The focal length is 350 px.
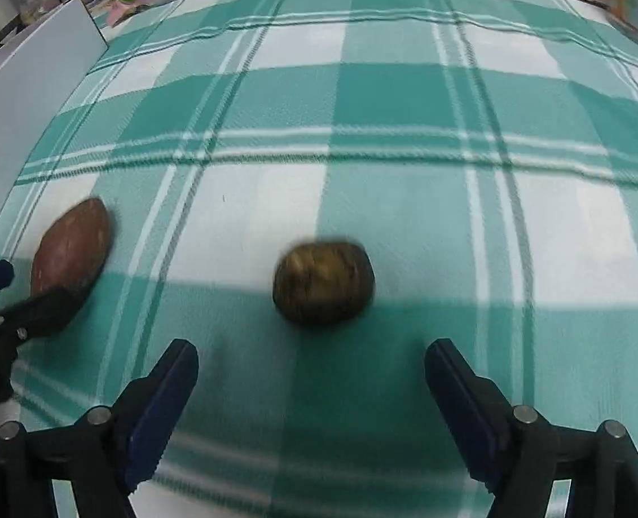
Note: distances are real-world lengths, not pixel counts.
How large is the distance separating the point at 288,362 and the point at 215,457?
53 mm

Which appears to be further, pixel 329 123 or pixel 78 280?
pixel 329 123

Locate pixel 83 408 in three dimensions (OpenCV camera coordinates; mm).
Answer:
(-122, 80, 139)

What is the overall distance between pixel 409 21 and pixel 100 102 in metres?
0.305

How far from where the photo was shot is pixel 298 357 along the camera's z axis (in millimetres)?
139

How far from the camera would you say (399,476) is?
0.111 metres

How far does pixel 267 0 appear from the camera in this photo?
309mm

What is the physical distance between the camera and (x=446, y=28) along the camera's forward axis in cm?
23.5

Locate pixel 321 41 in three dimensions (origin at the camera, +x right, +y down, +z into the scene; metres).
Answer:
(0.003, -0.178, 0.244)

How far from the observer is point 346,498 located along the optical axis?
110 millimetres

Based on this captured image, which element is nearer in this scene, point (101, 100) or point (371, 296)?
point (371, 296)

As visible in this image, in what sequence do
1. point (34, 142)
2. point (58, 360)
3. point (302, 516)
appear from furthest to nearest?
point (34, 142) > point (58, 360) > point (302, 516)

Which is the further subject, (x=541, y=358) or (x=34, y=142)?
(x=34, y=142)

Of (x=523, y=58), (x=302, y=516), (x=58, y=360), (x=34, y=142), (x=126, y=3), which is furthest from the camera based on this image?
(x=126, y=3)

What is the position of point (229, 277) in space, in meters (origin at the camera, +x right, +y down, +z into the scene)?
(-0.042, 0.009, 0.160)

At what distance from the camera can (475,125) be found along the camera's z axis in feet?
0.592

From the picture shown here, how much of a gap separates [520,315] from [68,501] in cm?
24.6

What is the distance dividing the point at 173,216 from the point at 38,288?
0.092 metres

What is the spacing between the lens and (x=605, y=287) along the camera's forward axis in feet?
0.415

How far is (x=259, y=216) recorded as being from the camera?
0.568ft

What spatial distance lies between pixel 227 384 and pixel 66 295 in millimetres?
97

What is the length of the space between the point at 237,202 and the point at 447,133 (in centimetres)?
12.4

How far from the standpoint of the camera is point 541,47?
0.695 ft
